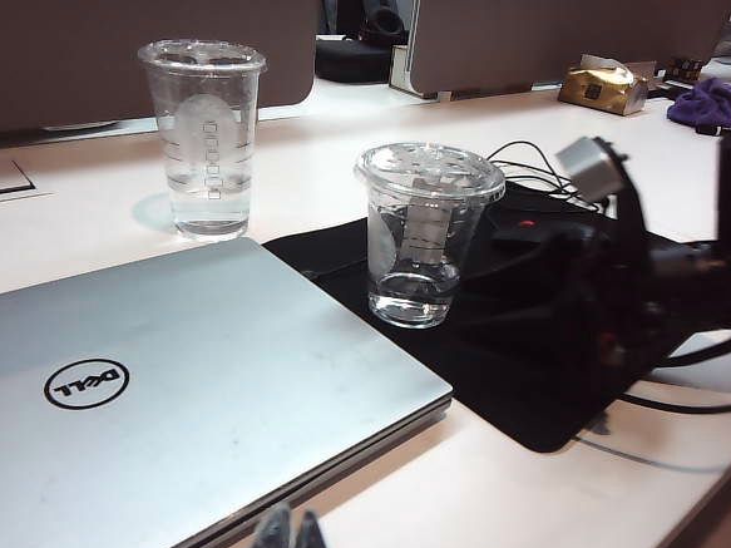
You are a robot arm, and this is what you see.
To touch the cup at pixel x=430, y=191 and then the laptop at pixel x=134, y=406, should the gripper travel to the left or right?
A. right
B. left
B.
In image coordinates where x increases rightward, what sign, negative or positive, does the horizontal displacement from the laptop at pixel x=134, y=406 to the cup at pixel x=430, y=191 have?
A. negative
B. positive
B.
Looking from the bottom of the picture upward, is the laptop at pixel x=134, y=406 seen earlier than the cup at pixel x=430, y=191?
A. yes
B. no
A.
